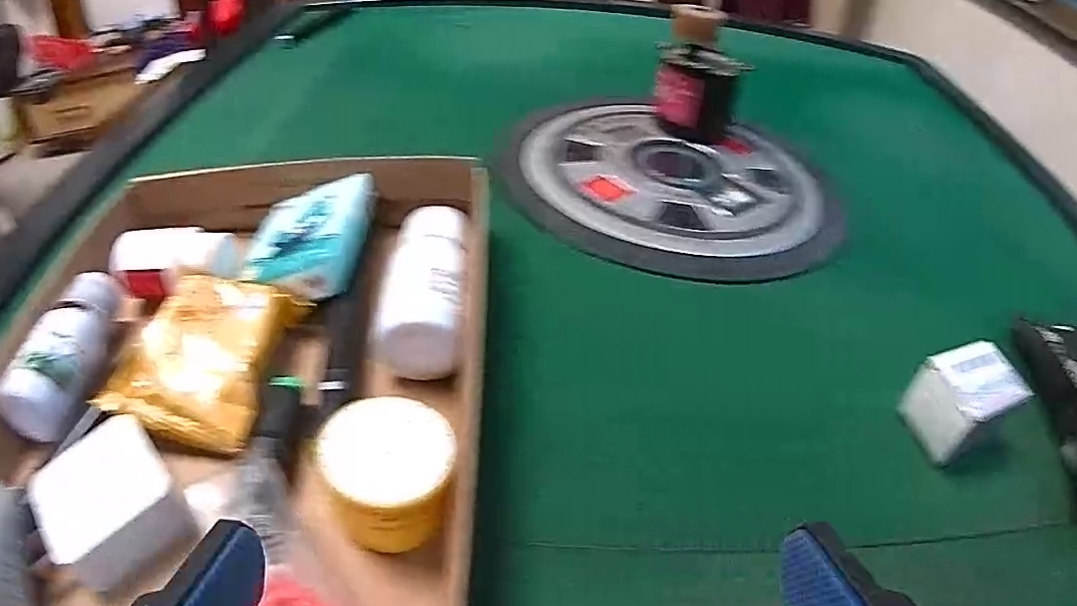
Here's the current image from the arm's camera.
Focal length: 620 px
- From the camera's view, which side of the jar should you push, right or left, to slide it away from the small bottle near column 692, row 82?
[1] left [2] right
- [2]
- A horizontal line sweeps up the photo from the bottom edge. Which of the jar or the small bottle near column 692, row 82 does it touch first?
[1] the jar [2] the small bottle
- [1]
- Sweeping your gaze down the frame from its upper edge, which would you notice first, the small bottle near column 692, row 82 or the jar?
[1] the small bottle [2] the jar
- [1]
